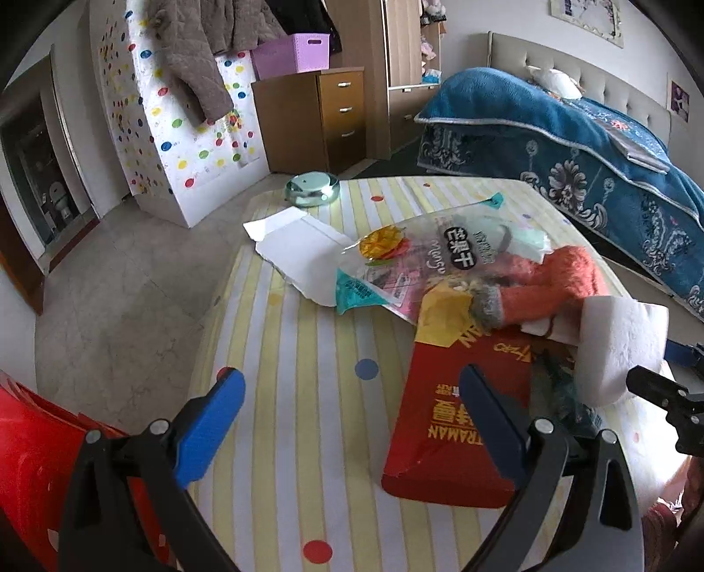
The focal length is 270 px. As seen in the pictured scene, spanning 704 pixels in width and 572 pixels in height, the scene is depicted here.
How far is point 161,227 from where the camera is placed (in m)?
1.215

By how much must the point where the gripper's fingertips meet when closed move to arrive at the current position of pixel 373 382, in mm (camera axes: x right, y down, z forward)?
(14, 17, 29)

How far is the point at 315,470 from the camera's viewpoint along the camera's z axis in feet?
0.409

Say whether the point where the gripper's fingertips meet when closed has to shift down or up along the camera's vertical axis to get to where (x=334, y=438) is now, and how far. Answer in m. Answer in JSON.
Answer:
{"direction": "down", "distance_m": 0.044}

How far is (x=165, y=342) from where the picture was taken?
0.708 meters

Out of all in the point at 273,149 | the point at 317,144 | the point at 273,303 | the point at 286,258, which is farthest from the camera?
the point at 273,149

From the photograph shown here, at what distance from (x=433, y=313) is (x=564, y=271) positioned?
0.331 ft

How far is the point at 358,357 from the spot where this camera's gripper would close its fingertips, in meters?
0.041

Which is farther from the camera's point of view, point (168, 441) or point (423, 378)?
point (423, 378)

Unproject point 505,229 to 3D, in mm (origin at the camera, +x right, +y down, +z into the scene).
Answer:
(109, -48, 166)

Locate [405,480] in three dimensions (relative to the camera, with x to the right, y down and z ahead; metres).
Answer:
(0.027, 0.092, 0.112)

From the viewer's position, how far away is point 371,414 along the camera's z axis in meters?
0.145

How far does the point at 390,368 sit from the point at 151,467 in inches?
5.57

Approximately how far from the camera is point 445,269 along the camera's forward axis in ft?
0.529

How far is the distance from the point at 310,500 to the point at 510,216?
33.9 cm

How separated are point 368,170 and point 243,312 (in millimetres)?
1343

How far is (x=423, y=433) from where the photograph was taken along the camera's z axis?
12.5cm

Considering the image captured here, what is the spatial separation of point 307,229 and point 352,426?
19.9cm

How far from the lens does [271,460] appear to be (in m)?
0.128

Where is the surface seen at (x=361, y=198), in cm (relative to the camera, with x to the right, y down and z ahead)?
(1.3, -12.0, 31.3)

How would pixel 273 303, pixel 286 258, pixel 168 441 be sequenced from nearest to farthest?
pixel 168 441
pixel 273 303
pixel 286 258

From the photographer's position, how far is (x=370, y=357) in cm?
17.1

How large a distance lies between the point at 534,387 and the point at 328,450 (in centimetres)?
12.5

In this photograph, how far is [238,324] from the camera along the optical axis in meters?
0.197

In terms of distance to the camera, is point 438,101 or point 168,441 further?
point 438,101

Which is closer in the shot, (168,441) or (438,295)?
(168,441)

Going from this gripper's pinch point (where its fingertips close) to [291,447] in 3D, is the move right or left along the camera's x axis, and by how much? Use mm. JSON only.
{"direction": "left", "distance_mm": 34}
